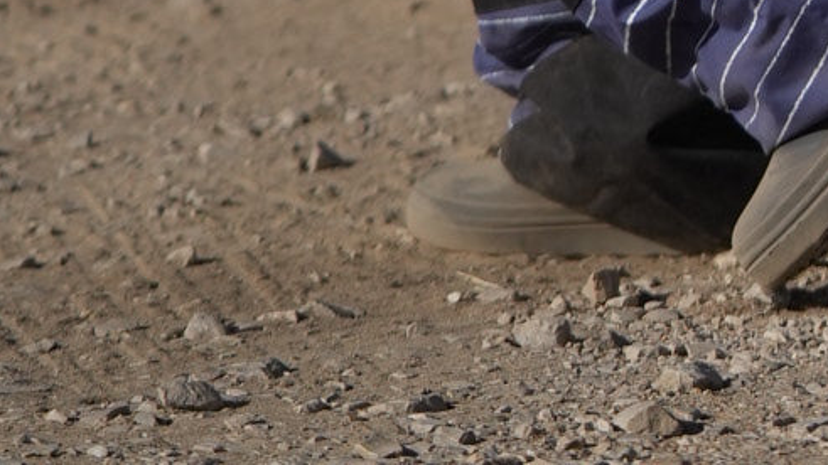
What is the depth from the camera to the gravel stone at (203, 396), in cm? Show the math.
Edge pixels: (160, 392), (247, 394)
Real size across the view: about 3.8 cm
Size in the image = sqrt((247 - 160)^2 + (394 - 392)^2) = 87 px
Focal length: about 14230 px
Distance from the camera = focal length * real size / size in the image = 14230 * 3.8 / 87 = 621.5 cm
